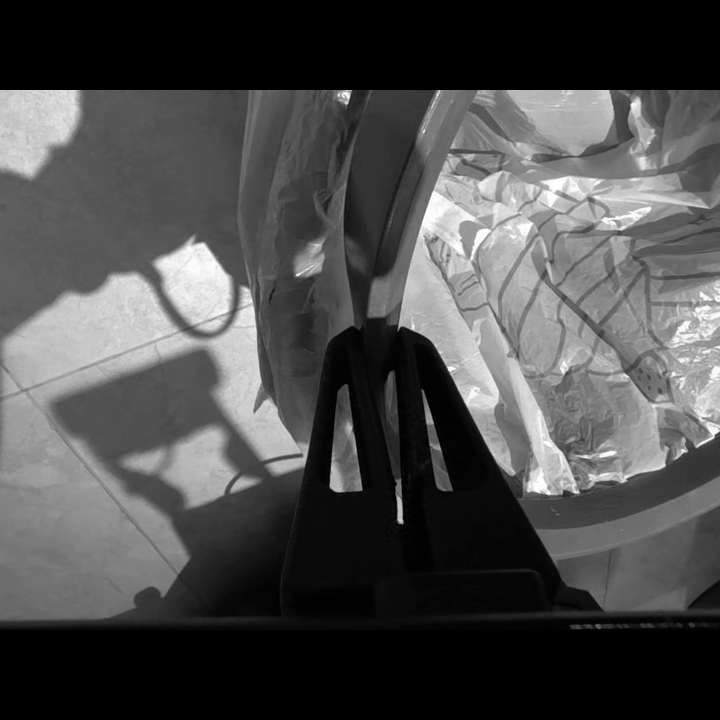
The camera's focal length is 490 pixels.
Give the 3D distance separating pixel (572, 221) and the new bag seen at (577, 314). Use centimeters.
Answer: approx 4.8 centimetres
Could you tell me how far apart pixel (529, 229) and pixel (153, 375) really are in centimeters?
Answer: My estimate is 35.2 centimetres.
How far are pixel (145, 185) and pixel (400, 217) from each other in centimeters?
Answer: Close to 32.9 centimetres.
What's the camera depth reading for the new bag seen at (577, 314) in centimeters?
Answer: Somewhere near 23.0 centimetres.
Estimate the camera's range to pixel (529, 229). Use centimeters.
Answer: About 24.7 centimetres.
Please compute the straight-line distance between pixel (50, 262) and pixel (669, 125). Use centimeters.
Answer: It comes to 41.2 centimetres.
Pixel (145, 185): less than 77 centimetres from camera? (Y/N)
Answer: Y
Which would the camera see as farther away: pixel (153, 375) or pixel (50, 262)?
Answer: Pixel (153, 375).
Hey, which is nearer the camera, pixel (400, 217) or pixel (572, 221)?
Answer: Pixel (400, 217) is closer.
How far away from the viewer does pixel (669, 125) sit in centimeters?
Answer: 23.4 centimetres or so.
